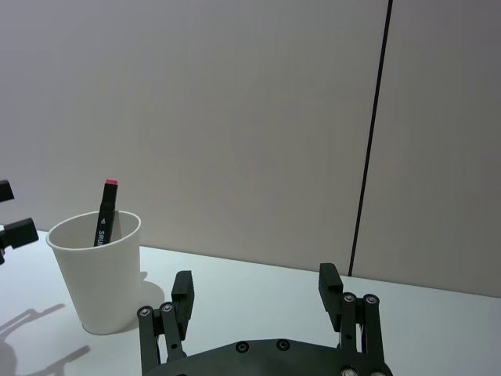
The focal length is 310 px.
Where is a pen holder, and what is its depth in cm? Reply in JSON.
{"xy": [98, 286], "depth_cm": 30.2}
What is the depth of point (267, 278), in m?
0.425
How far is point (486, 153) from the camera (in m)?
0.334
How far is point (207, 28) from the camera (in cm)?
35.7
